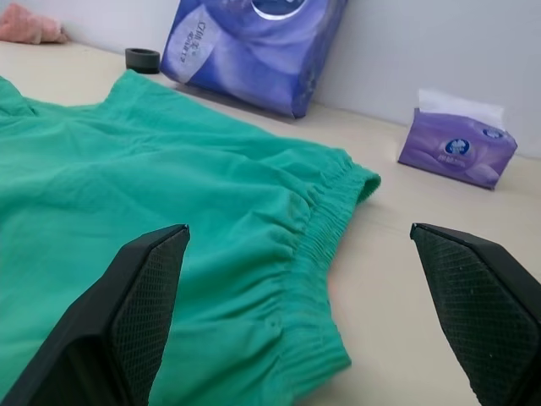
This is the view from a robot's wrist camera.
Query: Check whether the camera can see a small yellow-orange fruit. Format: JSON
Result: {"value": false}
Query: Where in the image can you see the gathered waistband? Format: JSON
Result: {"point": [317, 245]}
